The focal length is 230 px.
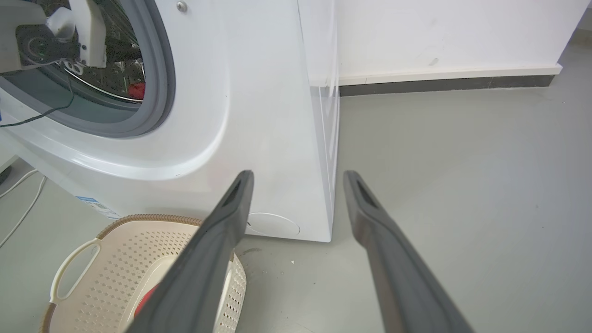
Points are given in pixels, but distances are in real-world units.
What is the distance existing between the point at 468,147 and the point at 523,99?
299 mm

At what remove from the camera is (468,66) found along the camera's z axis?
0.700 m

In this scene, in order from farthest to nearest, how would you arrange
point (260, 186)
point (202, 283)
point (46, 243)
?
point (46, 243), point (260, 186), point (202, 283)

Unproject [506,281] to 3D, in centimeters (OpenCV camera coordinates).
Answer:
(38.2, 21.4, 38.6)

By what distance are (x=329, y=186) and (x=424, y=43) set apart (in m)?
0.602

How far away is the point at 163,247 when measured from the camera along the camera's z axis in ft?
1.669

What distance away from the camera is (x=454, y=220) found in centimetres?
47.6

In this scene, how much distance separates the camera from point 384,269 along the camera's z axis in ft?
0.220

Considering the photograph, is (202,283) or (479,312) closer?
(202,283)

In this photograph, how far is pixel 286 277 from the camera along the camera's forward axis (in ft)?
1.523

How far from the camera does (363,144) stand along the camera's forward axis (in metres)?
0.672

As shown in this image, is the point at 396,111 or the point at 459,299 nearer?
the point at 459,299

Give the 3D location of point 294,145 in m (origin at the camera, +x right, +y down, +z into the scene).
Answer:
(0.000, -0.020, 0.267)

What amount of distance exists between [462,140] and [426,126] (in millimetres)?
103

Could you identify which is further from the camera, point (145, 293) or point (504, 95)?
point (504, 95)

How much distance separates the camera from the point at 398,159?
613 mm

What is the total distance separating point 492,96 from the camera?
70.3cm

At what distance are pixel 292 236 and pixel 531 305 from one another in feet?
1.421

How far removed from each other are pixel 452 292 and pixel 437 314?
18.30 inches

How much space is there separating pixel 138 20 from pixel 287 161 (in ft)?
0.676

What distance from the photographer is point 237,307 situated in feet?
1.261

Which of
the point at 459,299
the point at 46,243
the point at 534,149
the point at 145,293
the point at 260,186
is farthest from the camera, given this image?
the point at 46,243

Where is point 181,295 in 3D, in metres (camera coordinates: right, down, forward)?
(-0.029, 0.034, 0.057)
